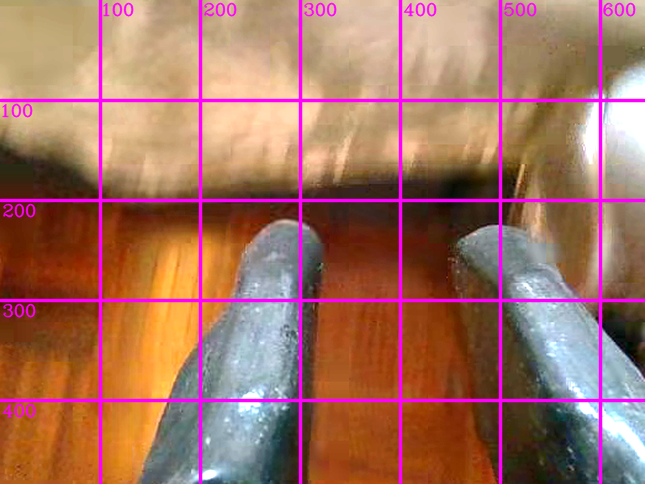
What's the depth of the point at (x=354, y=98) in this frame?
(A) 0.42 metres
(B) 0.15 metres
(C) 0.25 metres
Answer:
C
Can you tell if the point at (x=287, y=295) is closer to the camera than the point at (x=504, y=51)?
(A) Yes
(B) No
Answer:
A
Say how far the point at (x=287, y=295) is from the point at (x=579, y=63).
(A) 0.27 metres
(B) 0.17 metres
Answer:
B
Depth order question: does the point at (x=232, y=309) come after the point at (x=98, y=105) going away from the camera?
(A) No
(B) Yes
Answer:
A
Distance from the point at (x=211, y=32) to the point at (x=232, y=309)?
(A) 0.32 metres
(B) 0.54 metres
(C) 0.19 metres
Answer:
C
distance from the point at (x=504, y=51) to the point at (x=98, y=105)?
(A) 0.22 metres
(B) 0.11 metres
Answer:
A
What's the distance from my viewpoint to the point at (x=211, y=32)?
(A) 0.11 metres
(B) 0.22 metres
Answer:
B
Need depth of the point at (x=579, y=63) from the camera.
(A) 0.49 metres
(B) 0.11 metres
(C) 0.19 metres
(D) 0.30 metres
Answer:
C
